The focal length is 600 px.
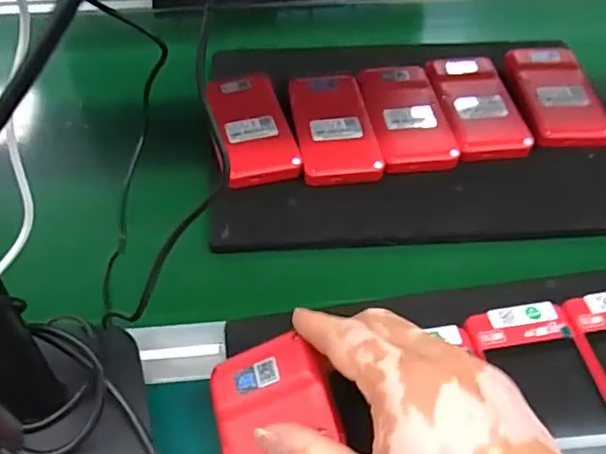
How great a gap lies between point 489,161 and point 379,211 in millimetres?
103

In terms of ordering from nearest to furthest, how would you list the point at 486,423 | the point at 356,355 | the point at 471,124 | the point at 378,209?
the point at 486,423 → the point at 356,355 → the point at 378,209 → the point at 471,124

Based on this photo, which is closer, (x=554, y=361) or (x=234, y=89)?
(x=554, y=361)

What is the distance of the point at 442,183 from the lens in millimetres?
471

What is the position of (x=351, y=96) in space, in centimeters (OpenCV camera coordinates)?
(4.1, -11.1, 51.7)

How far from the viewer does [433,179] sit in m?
0.473

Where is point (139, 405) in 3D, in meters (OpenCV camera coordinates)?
(-0.091, 0.100, 0.327)

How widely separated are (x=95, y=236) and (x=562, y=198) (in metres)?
0.373

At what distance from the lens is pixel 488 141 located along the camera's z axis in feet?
1.593

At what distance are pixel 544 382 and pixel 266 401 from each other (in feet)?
0.522

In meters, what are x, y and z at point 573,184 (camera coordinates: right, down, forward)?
(0.207, -0.032, 0.465)

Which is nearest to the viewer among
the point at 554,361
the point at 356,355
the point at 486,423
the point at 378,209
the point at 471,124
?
the point at 486,423

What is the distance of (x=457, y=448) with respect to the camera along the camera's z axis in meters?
0.224

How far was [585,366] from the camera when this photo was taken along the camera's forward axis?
340mm

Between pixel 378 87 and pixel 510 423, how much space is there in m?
0.350

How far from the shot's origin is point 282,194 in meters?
0.451

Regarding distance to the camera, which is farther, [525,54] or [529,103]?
[525,54]

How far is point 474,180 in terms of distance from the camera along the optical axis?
47.3 centimetres

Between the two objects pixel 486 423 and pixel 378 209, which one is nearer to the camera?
pixel 486 423

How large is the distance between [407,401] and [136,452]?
0.528 ft

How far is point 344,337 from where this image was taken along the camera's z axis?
27.0 centimetres

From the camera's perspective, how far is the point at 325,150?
18.57 inches

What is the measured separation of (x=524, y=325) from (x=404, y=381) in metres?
0.145
